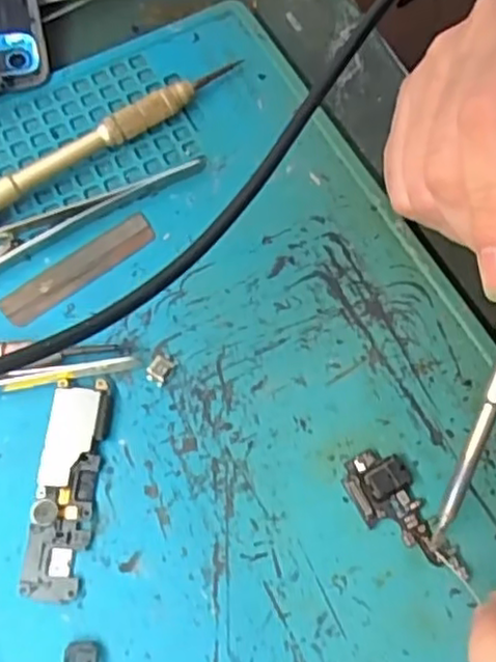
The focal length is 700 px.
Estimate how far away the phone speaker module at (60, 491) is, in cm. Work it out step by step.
Opposite edges: (83, 385), (49, 602)
Actual span ≈ 6.7 cm
Span in pixels = √((83 − 49)² + (602 − 385)²) = 220 px
Distance = focal length × actual span / span in pixels = 700 × 6.7 / 220 = 21.3 cm
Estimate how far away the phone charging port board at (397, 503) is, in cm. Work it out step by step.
Opposite edges: (391, 454), (464, 581)
Actual span ≈ 4.4 cm
Span in pixels = √((464 − 391)² + (581 − 454)²) = 146 px
Distance = focal length × actual span / span in pixels = 700 × 4.4 / 146 = 21.1 cm
